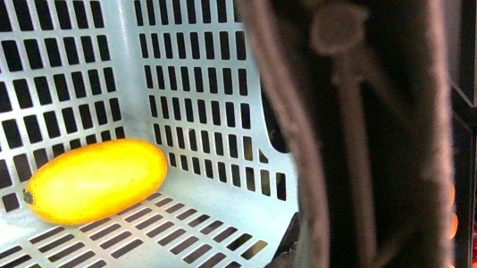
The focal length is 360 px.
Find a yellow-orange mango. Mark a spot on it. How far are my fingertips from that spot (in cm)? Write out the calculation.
Where the fingertips would meet: pixel (316, 224), depth: about 10.2 cm
Yellow-orange mango: pixel (94, 181), depth: about 26.7 cm
Ahead = object depth - fingertip depth = 26.7 - 10.2 = 16.5 cm
Right of the fingertips: about -15.3 cm
Down from the fingertips: about 0.3 cm
Straight-line distance = sqrt(ahead^2 + right^2 + down^2) = sqrt(16.5^2 + (-15.3)^2 + 0.3^2) = 22.5 cm
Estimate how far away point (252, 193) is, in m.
0.303
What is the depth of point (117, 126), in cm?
32.0
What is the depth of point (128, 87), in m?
0.318
